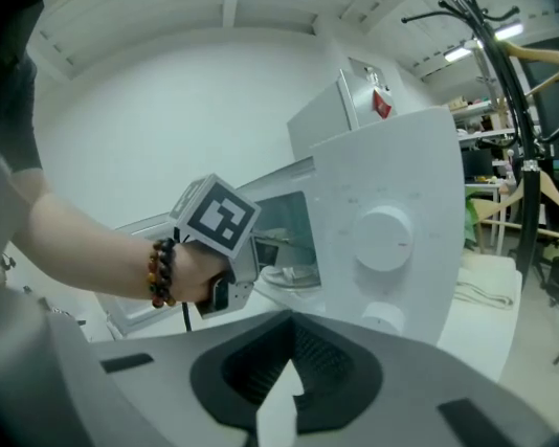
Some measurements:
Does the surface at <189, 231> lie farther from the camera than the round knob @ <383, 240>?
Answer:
yes
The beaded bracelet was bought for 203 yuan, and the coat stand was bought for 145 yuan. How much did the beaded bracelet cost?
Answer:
203 yuan
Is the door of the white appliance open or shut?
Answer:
The door of the white appliance is open.
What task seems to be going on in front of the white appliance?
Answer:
Someone seems to be using a hand-held gripper device to reach into or work the door of a microwave-like appliance.
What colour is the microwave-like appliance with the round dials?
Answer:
White
